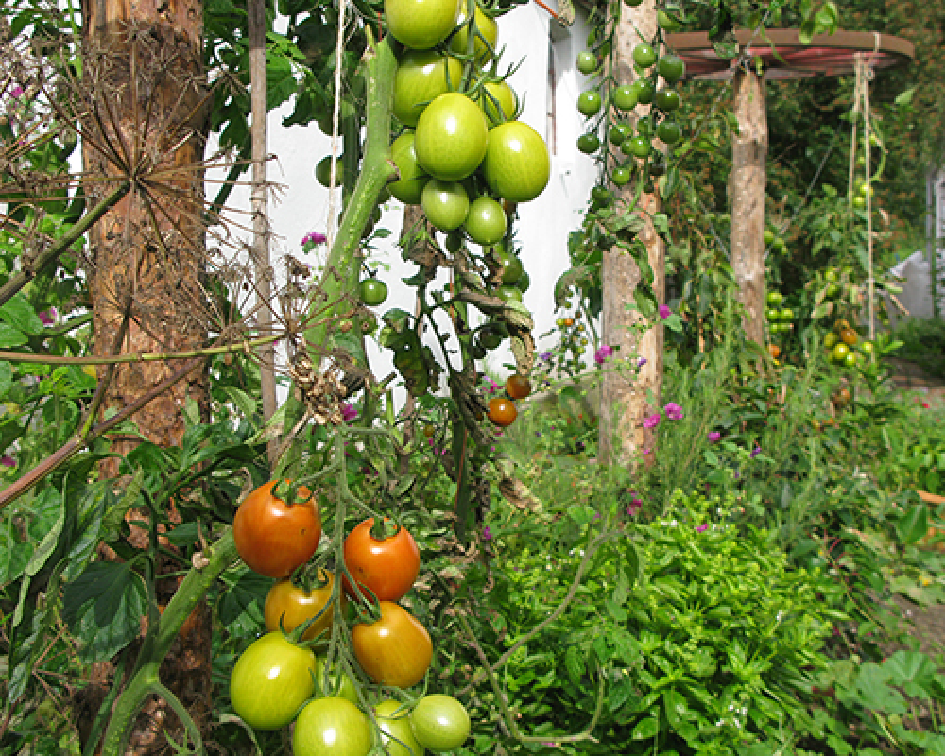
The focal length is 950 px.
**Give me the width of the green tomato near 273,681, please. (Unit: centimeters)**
5.2cm

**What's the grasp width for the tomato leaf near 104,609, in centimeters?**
6.7cm

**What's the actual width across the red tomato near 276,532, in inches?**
1.9in

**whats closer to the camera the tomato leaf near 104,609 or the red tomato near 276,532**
The red tomato

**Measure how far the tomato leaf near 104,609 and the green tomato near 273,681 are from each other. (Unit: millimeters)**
166mm

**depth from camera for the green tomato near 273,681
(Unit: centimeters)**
53.1cm

